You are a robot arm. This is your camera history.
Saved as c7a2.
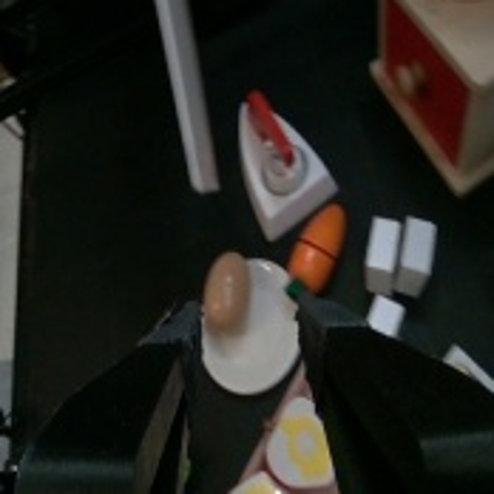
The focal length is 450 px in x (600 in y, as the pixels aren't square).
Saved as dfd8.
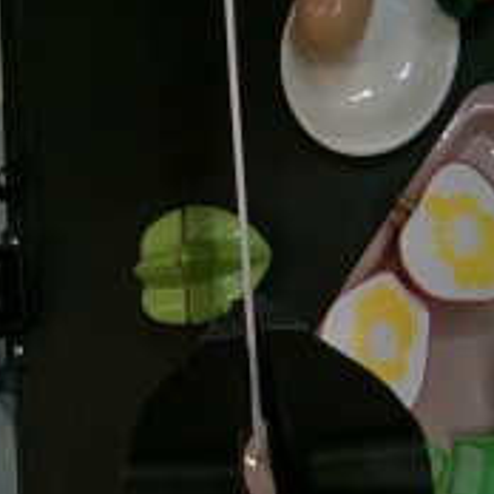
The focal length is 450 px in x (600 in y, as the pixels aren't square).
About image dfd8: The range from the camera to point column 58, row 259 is 12.4 inches.
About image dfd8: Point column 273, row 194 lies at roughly 10.9 inches from the camera.
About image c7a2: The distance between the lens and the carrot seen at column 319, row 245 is 15.6 inches.
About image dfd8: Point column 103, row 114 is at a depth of 12.7 inches.
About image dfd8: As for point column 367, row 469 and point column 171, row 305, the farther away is point column 171, row 305.
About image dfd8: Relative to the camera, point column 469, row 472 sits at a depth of 8.8 inches.
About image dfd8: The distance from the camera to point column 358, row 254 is 10.2 inches.
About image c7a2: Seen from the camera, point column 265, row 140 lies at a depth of 18.1 inches.
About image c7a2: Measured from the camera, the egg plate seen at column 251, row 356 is 16.0 inches away.
